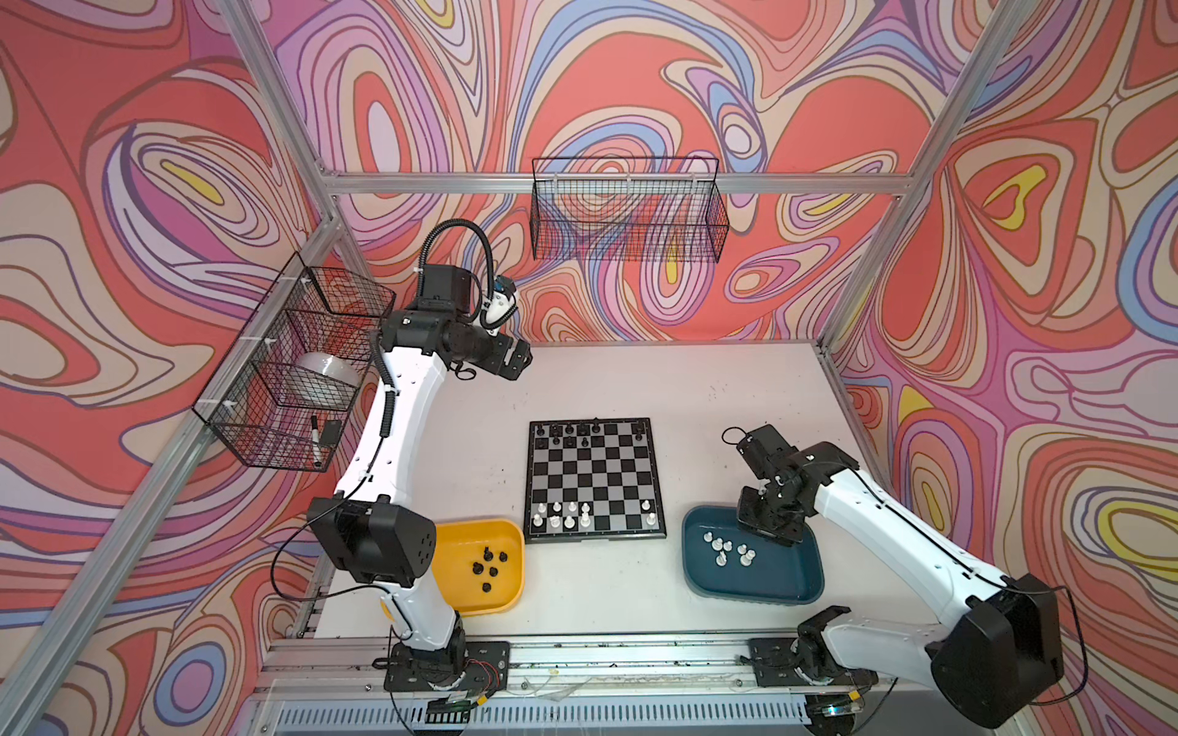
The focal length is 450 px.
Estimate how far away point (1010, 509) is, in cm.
72.0
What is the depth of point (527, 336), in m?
1.26
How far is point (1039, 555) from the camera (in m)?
0.68
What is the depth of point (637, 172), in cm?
93.5
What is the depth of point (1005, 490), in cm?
73.8
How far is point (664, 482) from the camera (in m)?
0.96
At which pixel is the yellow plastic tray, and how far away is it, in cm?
(478, 568), 84.2 cm
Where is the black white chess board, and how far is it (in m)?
(588, 479), 0.956 m
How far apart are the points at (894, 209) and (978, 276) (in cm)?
26.1
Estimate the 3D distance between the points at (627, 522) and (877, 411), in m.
0.67
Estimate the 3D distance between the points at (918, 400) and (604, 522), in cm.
68.7
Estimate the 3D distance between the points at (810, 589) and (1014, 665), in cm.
44.3
